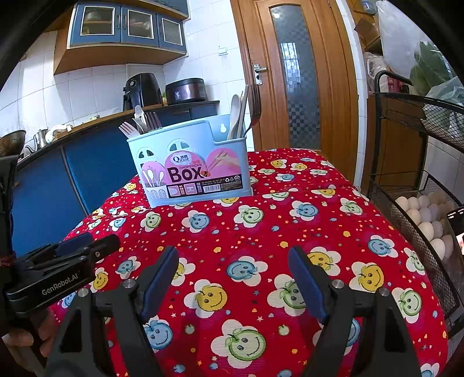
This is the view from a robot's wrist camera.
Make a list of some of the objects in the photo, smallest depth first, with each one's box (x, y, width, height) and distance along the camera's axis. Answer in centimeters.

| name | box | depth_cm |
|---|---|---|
| metal fork | [242, 84, 20, 53] | 21.2 |
| metal fork | [119, 122, 22, 17] | 22.9 |
| light blue chopsticks box | [127, 114, 126, 94] | 24.9 |
| black air fryer | [124, 73, 39, 38] | 83.5 |

